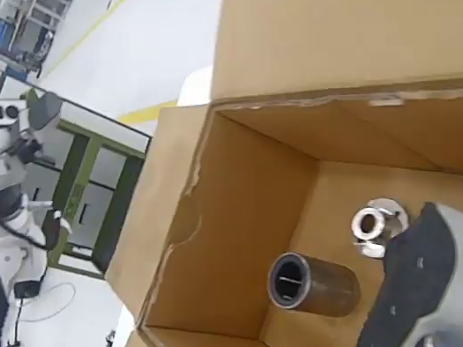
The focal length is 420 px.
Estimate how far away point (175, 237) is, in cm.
43.4
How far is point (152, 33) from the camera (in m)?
2.950
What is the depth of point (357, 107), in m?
0.258
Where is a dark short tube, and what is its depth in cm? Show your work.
Pixel: (307, 285)
Endpoints: (269, 277), (359, 291)
Size in the image = √((359 − 269)² + (291 − 277)²) = 91 px
Actual size ≈ 8.4 cm
Depth = focal length × actual size / size in the image = 420 × 8.4 / 91 = 38.8 cm
